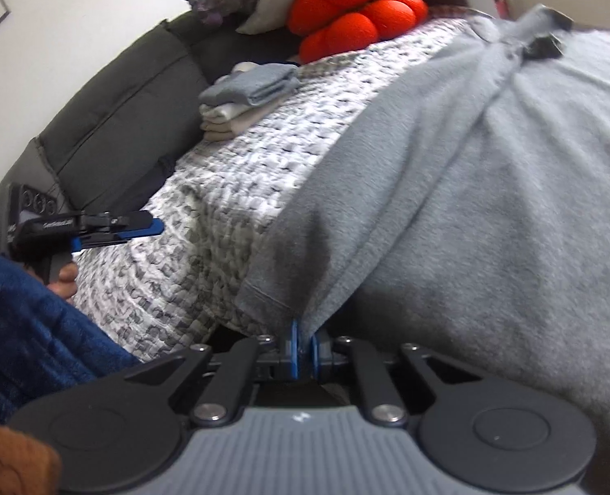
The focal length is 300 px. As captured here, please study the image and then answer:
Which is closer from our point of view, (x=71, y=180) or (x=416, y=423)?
(x=416, y=423)

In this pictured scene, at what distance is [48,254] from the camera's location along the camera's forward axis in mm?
232

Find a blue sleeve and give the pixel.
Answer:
[31, 319]

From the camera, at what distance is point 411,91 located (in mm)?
171

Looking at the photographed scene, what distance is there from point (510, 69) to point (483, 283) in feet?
0.739

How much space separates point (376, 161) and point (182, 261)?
1.089 ft

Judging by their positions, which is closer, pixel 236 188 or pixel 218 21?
pixel 236 188

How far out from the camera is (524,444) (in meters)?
0.038

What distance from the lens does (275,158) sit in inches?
11.92

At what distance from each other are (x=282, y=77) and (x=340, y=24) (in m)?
0.230

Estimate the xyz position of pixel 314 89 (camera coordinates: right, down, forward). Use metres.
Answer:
(0.019, -0.292, 0.508)

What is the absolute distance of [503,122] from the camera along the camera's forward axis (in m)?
0.155

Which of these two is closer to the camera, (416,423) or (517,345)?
(416,423)

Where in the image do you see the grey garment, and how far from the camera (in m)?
(460, 193), 0.139 m

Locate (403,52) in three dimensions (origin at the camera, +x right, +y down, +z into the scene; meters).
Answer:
(0.146, -0.286, 0.361)

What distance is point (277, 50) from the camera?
2.536 feet

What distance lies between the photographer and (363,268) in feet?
0.410

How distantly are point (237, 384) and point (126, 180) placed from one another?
2.741ft

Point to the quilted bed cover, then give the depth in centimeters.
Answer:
[231, 193], 31.8 centimeters

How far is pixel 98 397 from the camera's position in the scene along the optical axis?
0.052 m
